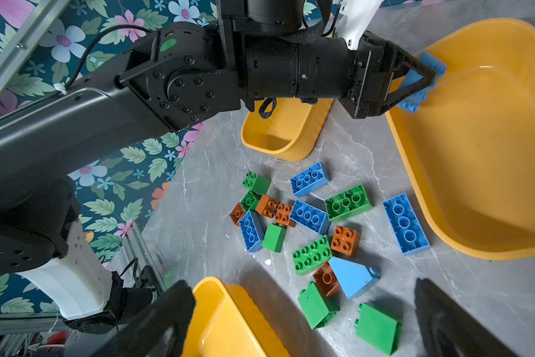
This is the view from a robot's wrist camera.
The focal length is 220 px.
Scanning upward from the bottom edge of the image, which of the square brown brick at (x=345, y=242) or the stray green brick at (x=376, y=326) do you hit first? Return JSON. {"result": "the stray green brick"}
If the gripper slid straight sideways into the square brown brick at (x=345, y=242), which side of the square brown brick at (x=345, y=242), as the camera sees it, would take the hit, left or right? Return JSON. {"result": "left"}
